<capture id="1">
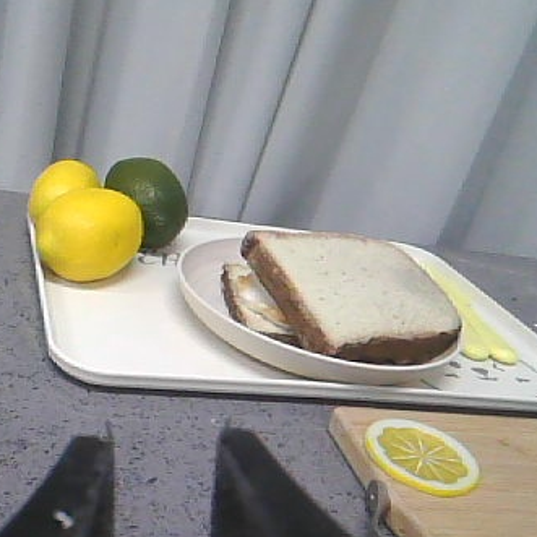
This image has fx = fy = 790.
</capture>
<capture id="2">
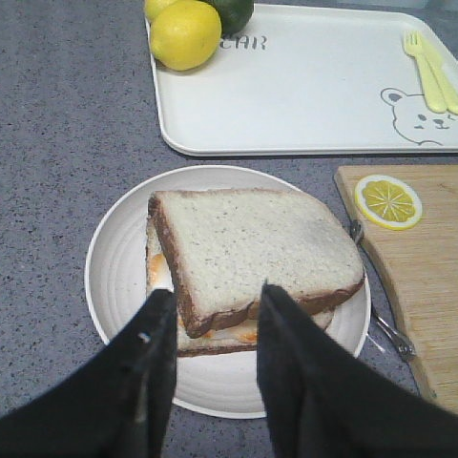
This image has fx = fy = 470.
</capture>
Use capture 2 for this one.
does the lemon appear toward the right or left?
right
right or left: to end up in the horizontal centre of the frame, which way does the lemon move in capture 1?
right
